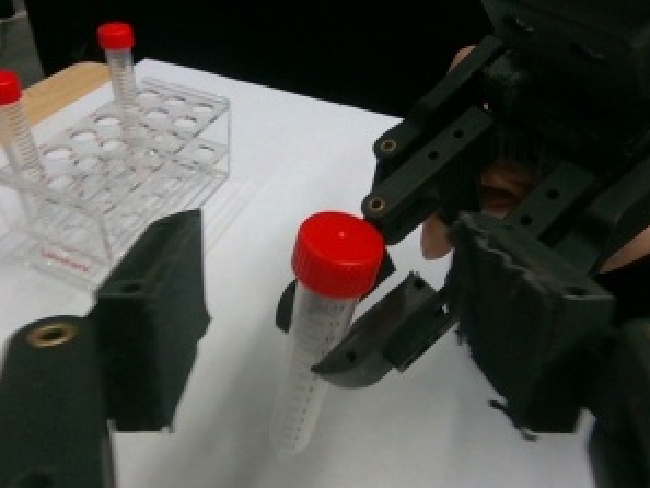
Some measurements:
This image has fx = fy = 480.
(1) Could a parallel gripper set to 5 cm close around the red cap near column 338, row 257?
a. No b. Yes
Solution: b.
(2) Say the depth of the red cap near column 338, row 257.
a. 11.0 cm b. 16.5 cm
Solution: a.
